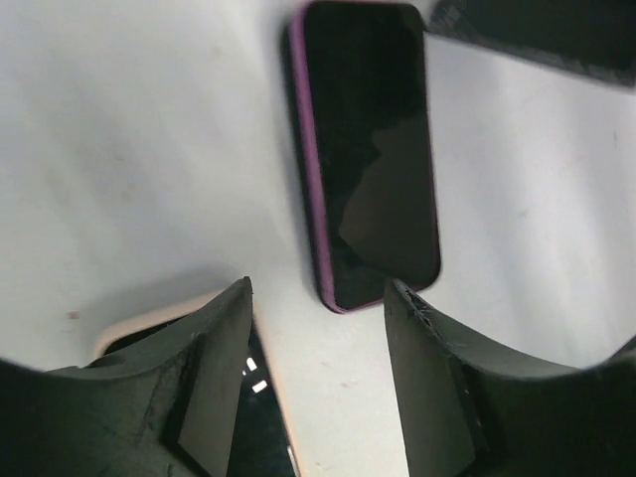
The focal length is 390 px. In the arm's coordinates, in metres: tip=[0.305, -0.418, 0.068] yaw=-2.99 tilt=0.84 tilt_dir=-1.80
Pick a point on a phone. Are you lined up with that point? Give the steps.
Phone: pixel (356, 52)
Where the gripper would land if lowered vertically: (276, 265)
Gap right in the image ≈ 0.033 m
Gap up in the image ≈ 0.100 m
Image right, in the arm's axes = (cos(yaw), sin(yaw)) = (cos(-2.99), sin(-2.99)) = (-0.989, -0.151)
Image up, in the arm's axes = (-sin(yaw), cos(yaw)) = (0.151, -0.989)
Move = gap right × image right + gap up × image up = 0.033 × (-0.989, -0.151) + 0.100 × (0.151, -0.989) = (-0.018, -0.104) m
Goal = tip + move = (0.305, -0.418) + (-0.018, -0.104) = (0.287, -0.522) m
Length of the move = √((-0.018)² + (-0.104)²) = 0.106 m
Lined up (within 0.02 m)? 0.106 ≥ 0.02, so no
